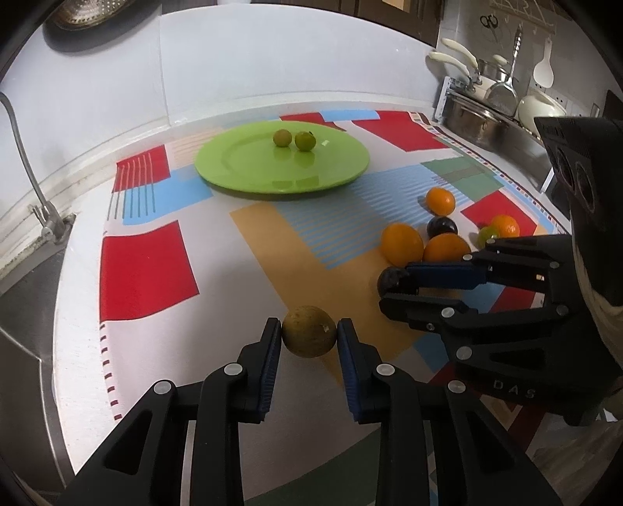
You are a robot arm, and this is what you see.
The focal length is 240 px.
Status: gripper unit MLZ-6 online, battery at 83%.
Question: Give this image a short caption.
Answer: Gripper holding a round fruit in a kitchen

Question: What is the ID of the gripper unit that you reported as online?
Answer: MLZ-6

Question: Out of the brownish-green round fruit at (308, 331) and the green plate at (241, 167), which one is the farther away?
Answer: the green plate

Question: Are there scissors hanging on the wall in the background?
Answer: Yes, at the top right.

Question: What's the camera's distance to pixel (460, 341) in cm?
Answer: 8.7 centimetres

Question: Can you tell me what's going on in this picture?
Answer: A black gripper holds a small brownish-green round item over a colourful patterned tablecloth, with a green plate and assorted round fruit nearby, a sink to the left and kitchen utensils in the background.

